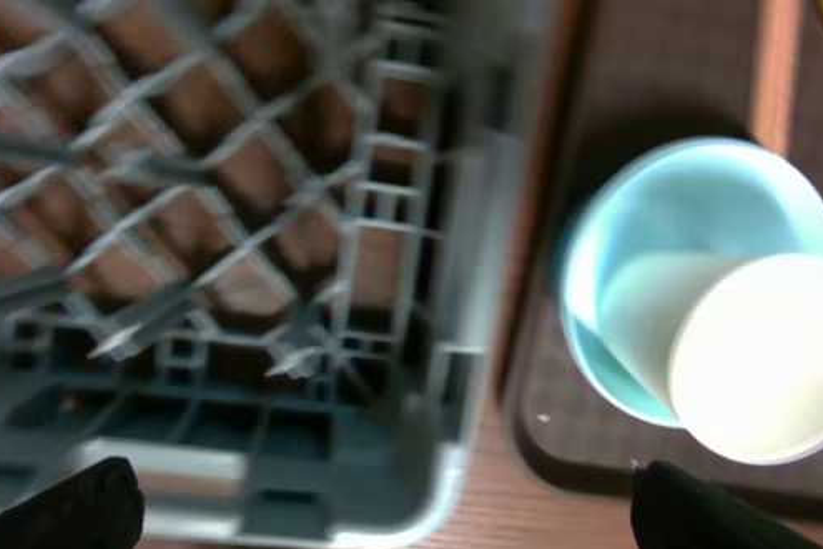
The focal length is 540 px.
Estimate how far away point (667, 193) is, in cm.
25.0
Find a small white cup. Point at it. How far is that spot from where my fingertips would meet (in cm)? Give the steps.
Where the fingertips would meet: at (375, 491), depth ~ 9.5 cm
Small white cup: at (749, 335), depth ~ 18.0 cm
Ahead = object depth - fingertip depth = 18.0 - 9.5 = 8.5 cm
Right of the fingertips ~ 12.5 cm
Down from the fingertips ~ -2.2 cm
Distance = sqrt(ahead**2 + right**2 + down**2) = sqrt(8.5**2 + 12.5**2 + (-2.2)**2) = 15.3 cm
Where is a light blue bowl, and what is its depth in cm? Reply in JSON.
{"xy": [712, 197], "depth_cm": 24.1}
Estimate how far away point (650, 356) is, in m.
0.20
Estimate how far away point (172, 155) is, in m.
0.24
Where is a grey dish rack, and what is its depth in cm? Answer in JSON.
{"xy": [286, 418], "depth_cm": 25.2}
